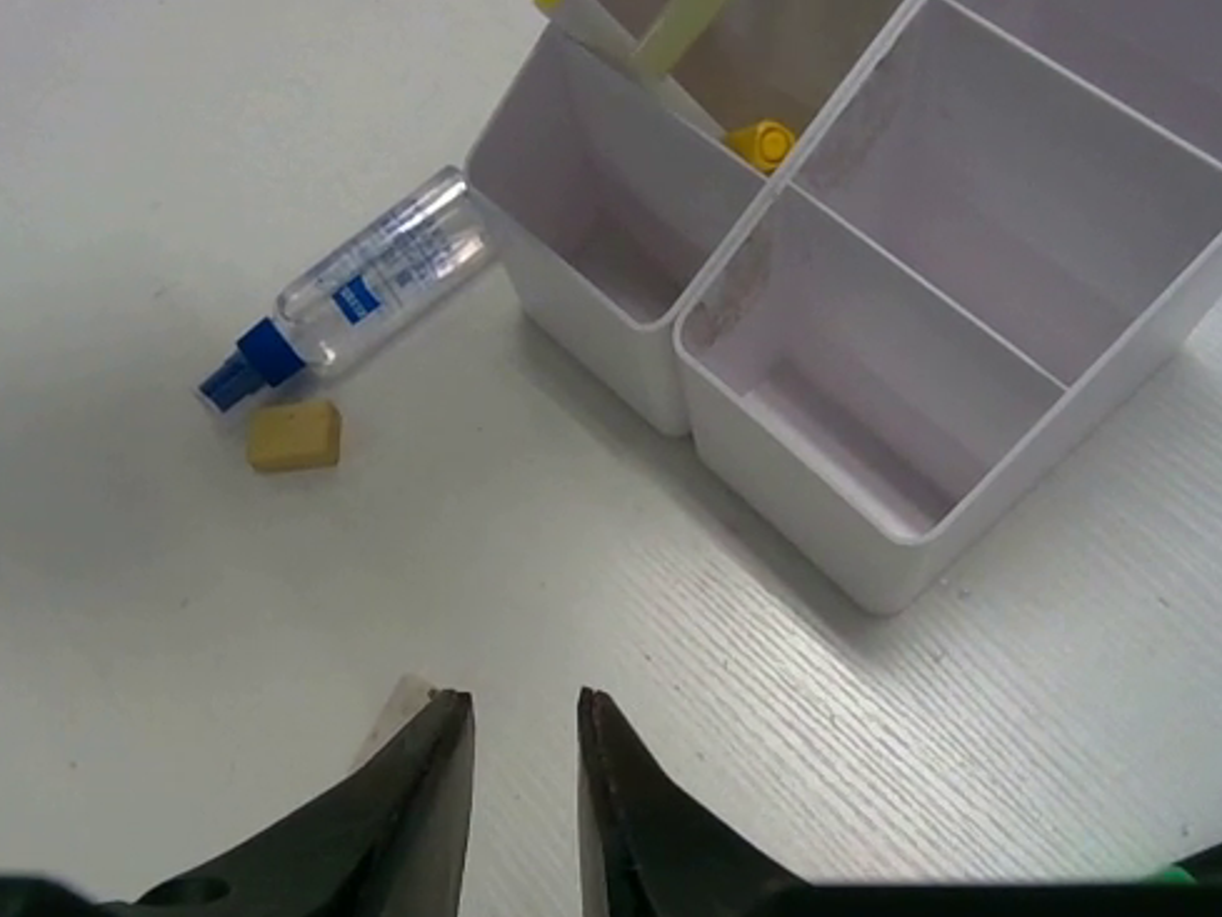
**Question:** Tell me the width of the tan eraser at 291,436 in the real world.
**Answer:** That'd be about 2.5 centimeters.

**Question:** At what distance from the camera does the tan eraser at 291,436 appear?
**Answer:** 36.4 centimeters or so.

